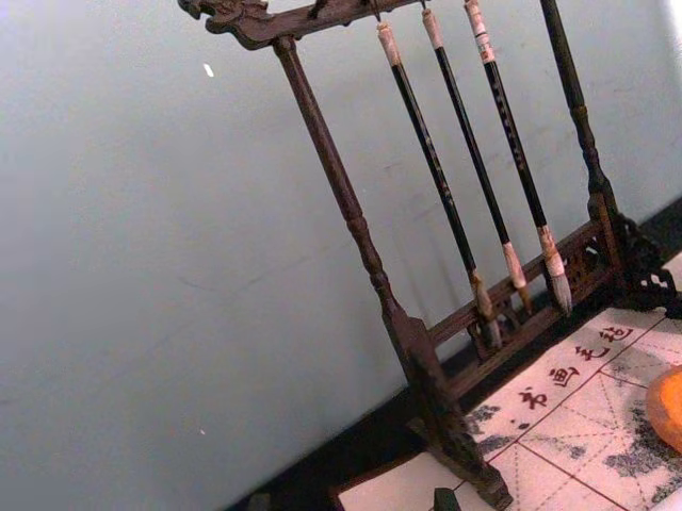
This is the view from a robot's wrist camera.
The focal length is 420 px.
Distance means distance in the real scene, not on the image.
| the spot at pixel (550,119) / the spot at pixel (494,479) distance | 14.3 in. |
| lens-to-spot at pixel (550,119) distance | 17.4 in. |
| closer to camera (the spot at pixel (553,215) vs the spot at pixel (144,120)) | The spot at pixel (144,120). |
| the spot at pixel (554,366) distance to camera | 11.9 in. |
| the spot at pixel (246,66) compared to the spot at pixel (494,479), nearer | The spot at pixel (494,479). |
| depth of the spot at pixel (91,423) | 13.5 in. |
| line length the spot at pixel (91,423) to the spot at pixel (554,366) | 14.5 in. |
